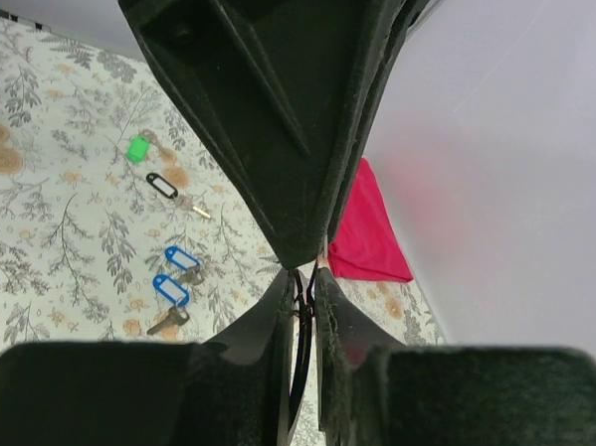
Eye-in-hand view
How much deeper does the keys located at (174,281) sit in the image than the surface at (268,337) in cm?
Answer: 38.9
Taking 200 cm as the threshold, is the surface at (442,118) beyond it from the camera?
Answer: No.
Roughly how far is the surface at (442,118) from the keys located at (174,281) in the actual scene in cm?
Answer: 62.0
